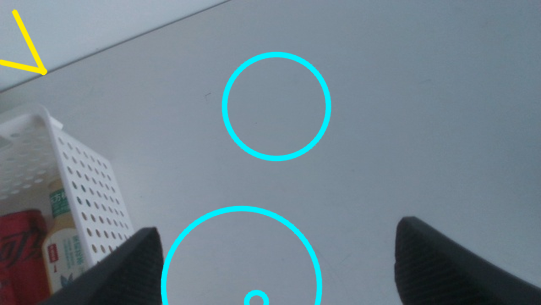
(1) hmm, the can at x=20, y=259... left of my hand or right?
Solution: Left.
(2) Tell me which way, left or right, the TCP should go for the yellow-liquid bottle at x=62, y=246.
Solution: Left.
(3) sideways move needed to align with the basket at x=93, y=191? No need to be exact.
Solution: 167 mm to the left.
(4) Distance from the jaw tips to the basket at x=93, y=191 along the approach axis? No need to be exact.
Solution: 219 mm.
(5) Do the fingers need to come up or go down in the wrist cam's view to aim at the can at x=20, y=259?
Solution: Down.
